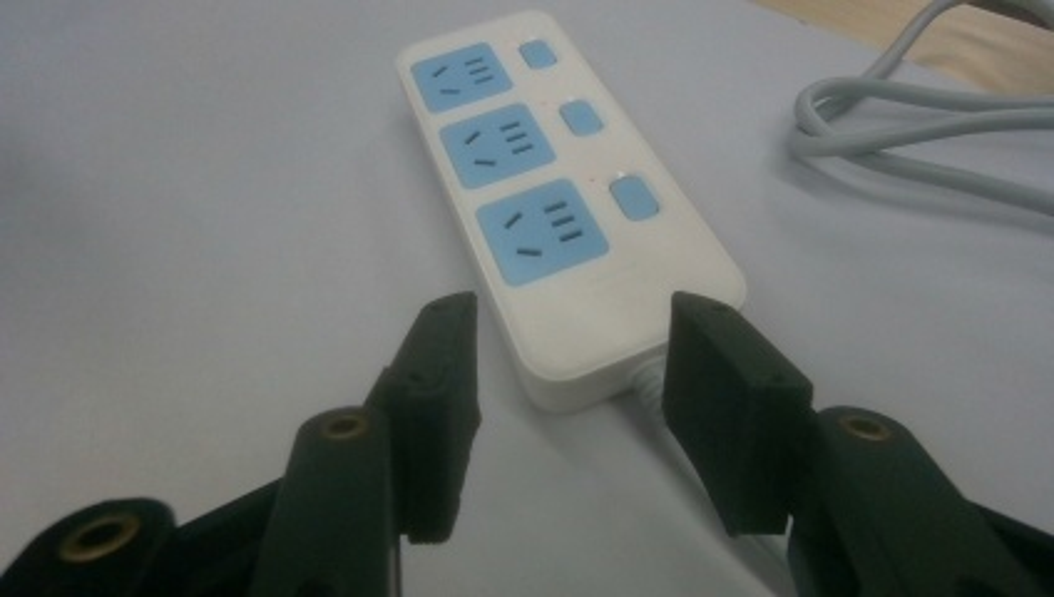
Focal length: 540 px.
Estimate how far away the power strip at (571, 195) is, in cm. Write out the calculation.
Real size ~ 7.0 cm
Edge pixels: (466, 239), (658, 161)
Size in the image = sqrt((658 - 466)**2 + (239 - 161)**2) = 207 px
Distance from the camera = focal length * real size / size in the image = 540 * 7.0 / 207 = 18.3 cm
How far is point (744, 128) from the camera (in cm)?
23.0
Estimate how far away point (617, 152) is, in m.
0.187
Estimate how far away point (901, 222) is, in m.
0.199
